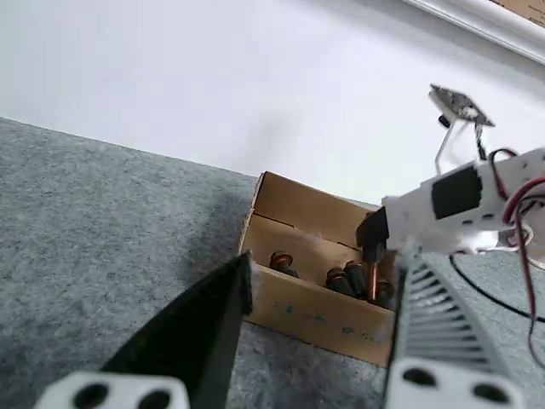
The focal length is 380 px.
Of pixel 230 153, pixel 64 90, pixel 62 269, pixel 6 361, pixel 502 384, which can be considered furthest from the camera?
pixel 230 153

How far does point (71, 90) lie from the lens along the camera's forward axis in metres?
0.374

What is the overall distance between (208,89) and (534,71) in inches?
16.15

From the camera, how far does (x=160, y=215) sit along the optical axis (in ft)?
1.146

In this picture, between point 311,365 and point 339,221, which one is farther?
point 339,221

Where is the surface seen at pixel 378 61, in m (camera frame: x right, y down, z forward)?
(0.120, -0.161, 0.439)

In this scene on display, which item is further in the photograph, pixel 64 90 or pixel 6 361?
pixel 64 90

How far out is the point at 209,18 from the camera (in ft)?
1.219

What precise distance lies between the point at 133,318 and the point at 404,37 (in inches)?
15.56

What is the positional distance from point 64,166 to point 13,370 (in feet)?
0.700

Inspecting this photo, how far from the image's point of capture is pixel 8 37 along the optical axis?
1.113ft

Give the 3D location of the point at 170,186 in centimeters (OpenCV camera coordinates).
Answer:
(-10.6, -1.7, 39.8)

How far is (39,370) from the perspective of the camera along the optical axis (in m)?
0.198

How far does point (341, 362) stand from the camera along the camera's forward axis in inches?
10.74

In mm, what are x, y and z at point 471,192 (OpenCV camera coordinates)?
(131, -7, 256)

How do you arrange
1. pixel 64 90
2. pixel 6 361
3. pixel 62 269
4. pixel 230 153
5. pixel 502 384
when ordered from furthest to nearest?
pixel 230 153, pixel 64 90, pixel 62 269, pixel 6 361, pixel 502 384

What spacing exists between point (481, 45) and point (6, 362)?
53.3 centimetres

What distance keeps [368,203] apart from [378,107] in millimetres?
140

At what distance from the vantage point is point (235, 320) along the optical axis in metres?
0.114

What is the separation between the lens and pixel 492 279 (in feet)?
1.562

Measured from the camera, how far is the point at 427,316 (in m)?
0.093

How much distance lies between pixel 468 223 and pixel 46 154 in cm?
36.6
